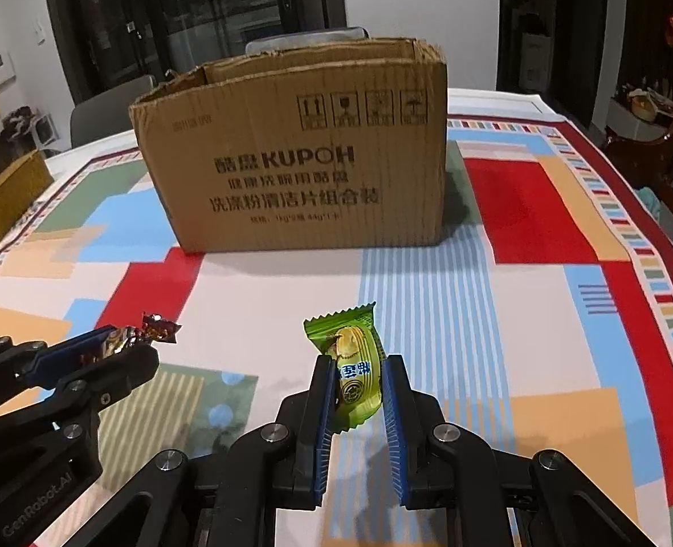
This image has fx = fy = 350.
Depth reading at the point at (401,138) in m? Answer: Roughly 0.21 m.
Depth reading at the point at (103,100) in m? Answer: Roughly 0.78 m.
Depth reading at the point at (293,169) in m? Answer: Roughly 0.24 m.
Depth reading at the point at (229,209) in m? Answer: Roughly 0.27 m.
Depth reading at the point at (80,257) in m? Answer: Roughly 0.35 m.
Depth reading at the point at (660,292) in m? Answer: Roughly 0.21 m.
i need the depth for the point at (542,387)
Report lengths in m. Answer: Looks like 0.18 m.
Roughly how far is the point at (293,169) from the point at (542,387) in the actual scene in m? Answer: Close to 0.22 m.
